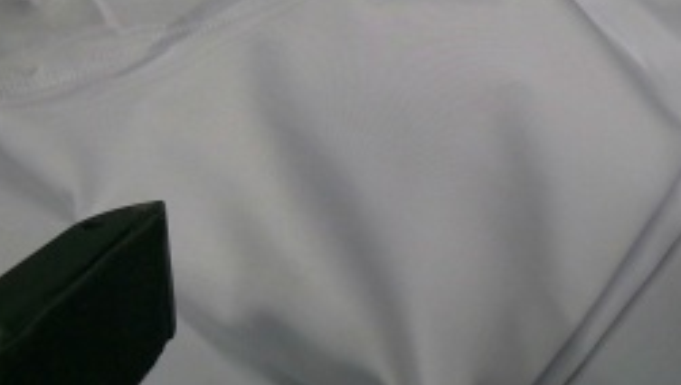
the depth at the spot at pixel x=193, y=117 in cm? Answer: 17.1
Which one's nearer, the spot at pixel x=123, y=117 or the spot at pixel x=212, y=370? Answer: spot at pixel x=212, y=370
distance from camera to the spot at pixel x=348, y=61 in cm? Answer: 17.5
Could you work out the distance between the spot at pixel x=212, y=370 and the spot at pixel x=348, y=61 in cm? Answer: 9.3
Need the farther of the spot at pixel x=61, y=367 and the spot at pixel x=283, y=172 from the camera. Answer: spot at pixel x=283, y=172
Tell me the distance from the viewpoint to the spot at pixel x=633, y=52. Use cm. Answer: 15.7
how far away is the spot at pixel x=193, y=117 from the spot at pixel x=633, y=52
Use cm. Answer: 12.5
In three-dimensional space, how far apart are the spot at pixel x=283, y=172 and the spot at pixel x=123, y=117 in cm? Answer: 5.5
